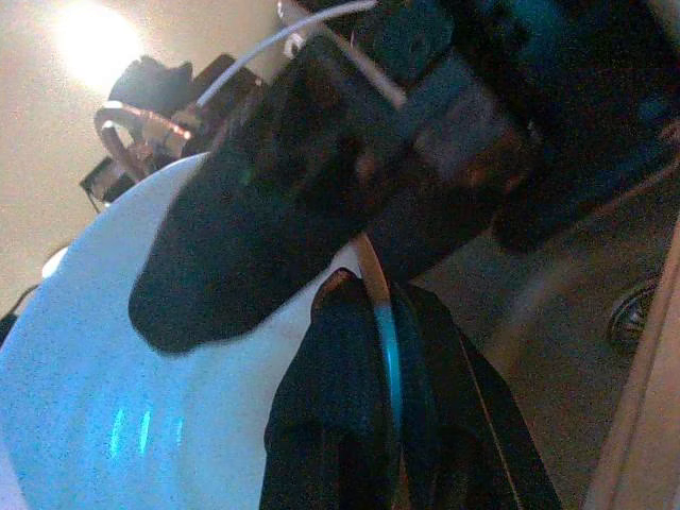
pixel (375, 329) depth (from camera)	7.5 cm
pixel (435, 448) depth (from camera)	6.1 cm
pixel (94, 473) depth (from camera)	14.1 cm
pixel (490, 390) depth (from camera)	6.8 cm
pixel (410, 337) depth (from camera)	7.3 cm
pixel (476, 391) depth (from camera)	6.6 cm
